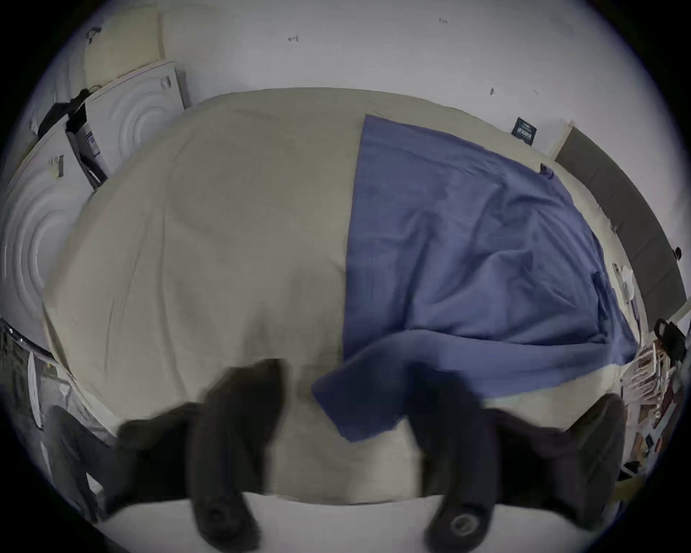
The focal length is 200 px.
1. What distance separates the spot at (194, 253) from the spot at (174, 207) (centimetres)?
10.3
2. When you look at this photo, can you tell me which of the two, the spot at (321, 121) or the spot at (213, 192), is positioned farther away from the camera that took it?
spot at (321, 121)
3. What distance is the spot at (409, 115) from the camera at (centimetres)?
40.3
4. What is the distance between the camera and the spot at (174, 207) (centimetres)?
18.6
